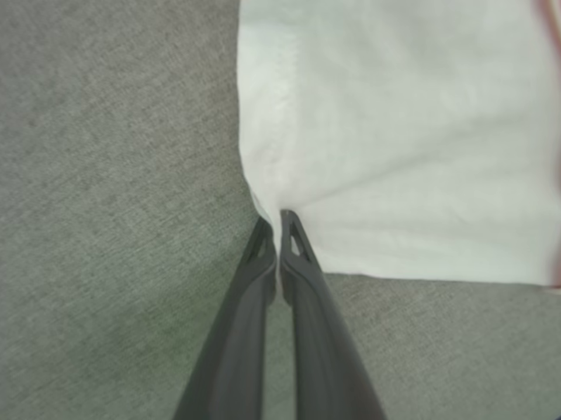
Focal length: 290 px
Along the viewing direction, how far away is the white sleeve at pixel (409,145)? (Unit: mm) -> That's 100 mm.
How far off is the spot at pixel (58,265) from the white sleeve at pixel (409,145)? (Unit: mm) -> That's roughly 127 mm.
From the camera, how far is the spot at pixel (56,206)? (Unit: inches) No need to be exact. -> It's roughly 3 in from the lens.
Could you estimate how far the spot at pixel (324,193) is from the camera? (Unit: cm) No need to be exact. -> I'd say 10 cm.
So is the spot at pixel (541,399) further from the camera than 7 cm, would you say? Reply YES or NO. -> YES
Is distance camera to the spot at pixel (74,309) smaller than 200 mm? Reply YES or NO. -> YES
